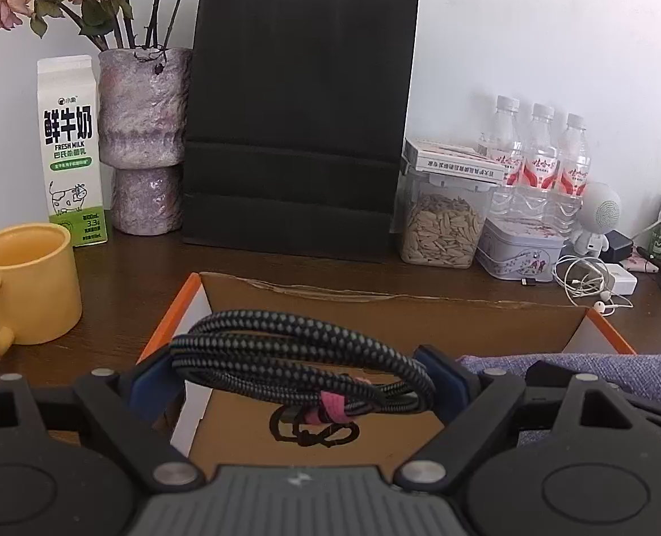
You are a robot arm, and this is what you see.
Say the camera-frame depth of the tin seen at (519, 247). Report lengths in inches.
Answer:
19.8 in
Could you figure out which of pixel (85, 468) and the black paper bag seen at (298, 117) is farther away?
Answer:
the black paper bag seen at (298, 117)
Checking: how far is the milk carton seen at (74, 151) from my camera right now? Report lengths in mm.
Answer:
409 mm
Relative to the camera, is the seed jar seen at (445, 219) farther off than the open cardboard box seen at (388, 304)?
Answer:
yes
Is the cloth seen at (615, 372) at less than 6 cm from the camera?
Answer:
no
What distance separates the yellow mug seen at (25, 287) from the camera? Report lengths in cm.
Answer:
26.7 cm
